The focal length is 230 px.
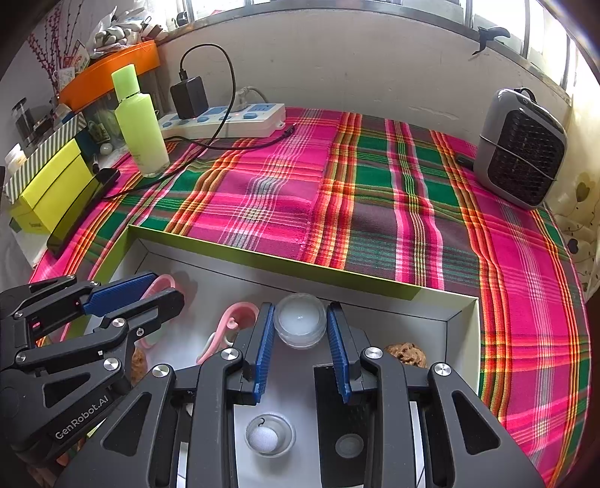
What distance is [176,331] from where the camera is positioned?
131mm

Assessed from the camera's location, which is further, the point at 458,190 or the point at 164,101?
the point at 164,101

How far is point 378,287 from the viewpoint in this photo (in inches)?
4.41

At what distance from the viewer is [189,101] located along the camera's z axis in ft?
0.89

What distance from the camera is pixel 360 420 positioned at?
8.0 cm

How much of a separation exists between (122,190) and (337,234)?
11.26 inches

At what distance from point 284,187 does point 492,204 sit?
0.24 m

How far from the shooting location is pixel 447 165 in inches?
9.08

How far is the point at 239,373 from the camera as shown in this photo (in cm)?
7.2

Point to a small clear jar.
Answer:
[300, 319]

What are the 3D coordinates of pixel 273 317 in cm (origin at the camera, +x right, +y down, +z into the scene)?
(-1.3, 3.4, 11.9)

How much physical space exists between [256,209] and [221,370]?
5.71 inches

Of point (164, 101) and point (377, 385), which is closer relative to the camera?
point (377, 385)

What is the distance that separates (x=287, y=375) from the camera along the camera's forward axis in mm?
114

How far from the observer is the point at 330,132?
276mm

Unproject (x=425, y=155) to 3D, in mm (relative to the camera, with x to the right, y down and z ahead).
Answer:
(161, -122, 242)

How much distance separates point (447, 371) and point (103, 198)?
0.38 m

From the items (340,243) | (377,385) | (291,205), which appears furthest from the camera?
(291,205)
